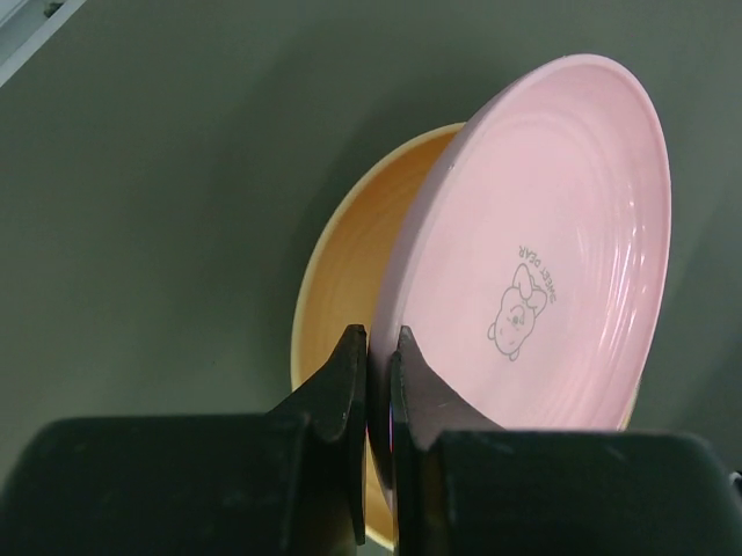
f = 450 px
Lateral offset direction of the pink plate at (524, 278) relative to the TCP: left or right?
For the pink plate, it's right.

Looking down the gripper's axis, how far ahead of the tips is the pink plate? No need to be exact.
43 millimeters.

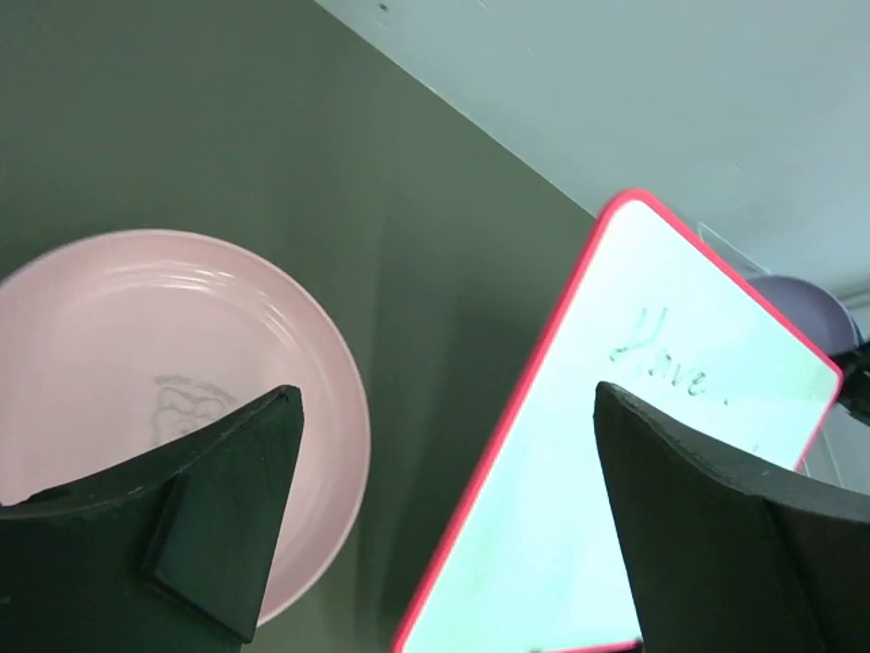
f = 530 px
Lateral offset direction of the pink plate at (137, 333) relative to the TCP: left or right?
For the pink plate, it's left.

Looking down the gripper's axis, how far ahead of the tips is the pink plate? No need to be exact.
85 millimeters.

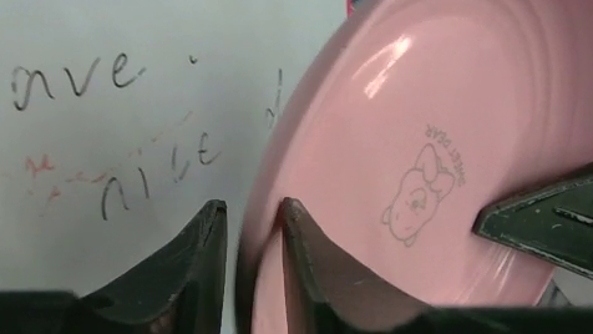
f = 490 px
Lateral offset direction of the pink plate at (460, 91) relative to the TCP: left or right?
For the pink plate, it's right.

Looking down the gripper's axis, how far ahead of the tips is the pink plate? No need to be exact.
62 millimeters.

